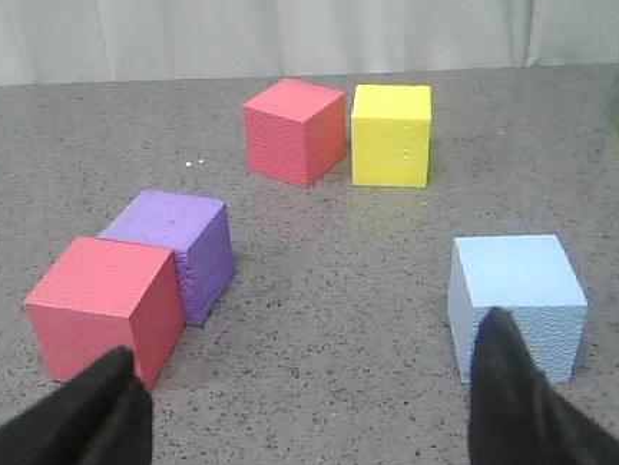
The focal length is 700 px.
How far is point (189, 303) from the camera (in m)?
0.433
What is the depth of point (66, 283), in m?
0.384
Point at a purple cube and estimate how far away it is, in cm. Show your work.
Position in the image: (188, 224)
Edge pixels: (138, 196), (226, 283)
Apparent size = √((226 − 138)² + (283 − 196)²) = 124 px
Real size ≈ 8.1 cm
Depth = focal length × real size ÷ apparent size = 700 × 8.1 ÷ 124 = 45.7 cm
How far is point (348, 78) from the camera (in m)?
0.752
